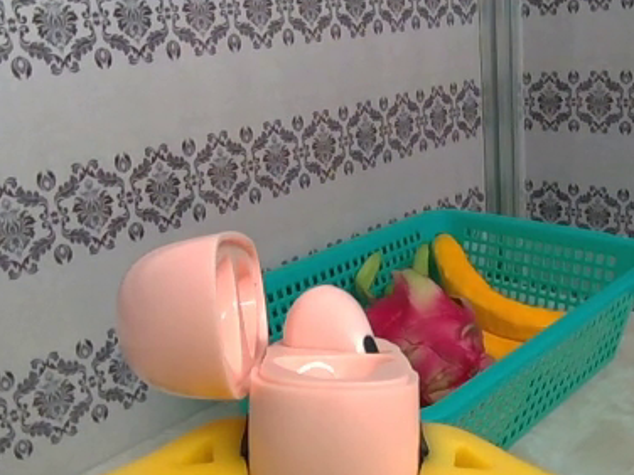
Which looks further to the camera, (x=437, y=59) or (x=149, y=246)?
(x=437, y=59)

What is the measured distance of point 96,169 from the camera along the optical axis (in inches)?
19.58

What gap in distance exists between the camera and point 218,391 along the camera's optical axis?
8.5 centimetres

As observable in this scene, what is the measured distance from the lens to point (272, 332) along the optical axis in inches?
23.39

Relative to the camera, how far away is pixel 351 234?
2.279ft

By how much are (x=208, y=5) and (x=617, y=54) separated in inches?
17.45

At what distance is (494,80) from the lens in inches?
31.26

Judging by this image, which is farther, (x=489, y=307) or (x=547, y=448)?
(x=489, y=307)

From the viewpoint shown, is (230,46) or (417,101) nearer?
(230,46)

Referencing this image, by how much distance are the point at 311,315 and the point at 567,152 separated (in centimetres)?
75.0

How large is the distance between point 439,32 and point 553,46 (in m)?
0.136

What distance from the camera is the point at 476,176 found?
32.55 inches

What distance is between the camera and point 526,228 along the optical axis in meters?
0.658

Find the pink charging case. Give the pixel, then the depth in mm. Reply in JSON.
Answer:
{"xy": [333, 470], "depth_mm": 70}

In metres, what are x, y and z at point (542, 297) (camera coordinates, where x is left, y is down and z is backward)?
(-0.219, 0.058, -0.642)

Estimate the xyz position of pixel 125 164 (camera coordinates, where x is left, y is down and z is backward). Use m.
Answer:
(0.147, -0.057, -0.513)

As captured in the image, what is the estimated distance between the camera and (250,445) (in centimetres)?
7.6

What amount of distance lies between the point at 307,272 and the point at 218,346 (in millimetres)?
543
